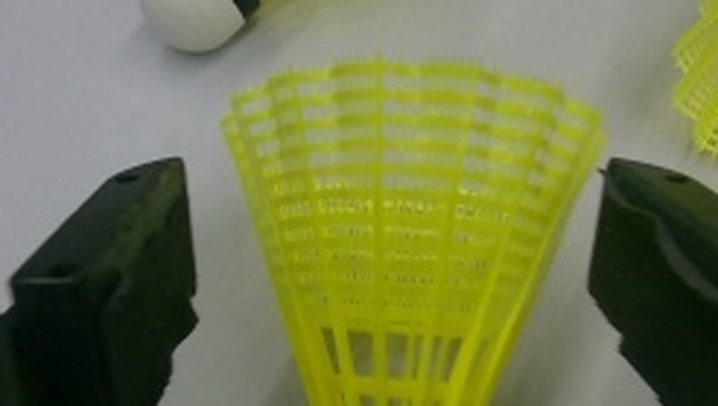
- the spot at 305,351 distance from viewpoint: 9.4 cm
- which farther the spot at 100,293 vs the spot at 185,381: the spot at 185,381
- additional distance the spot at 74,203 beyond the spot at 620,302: 5.1 cm
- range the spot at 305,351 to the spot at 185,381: 4.2 cm
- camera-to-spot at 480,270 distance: 9.7 cm
